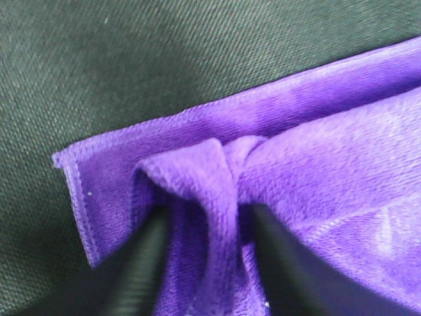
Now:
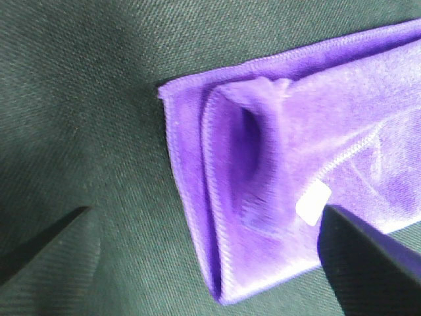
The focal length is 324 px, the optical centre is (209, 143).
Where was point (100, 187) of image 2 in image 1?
out of view
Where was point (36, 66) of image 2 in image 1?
out of view
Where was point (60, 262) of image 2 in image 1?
on the gripper
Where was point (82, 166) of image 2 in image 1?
out of view
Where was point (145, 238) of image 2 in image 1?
out of view
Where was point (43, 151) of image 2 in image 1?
out of view
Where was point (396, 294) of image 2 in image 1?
on the gripper
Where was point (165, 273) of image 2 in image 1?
out of view
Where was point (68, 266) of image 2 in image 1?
on the gripper
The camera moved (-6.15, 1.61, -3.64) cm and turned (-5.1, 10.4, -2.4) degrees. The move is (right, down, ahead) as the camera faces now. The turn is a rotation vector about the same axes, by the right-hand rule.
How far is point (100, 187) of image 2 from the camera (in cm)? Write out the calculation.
Same point in image 1: out of view, so can't triangulate
Estimated depth ≈ 15.3 cm
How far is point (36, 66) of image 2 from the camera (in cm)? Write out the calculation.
Same point in image 1: out of view, so can't triangulate
Estimated depth ≈ 13.8 cm
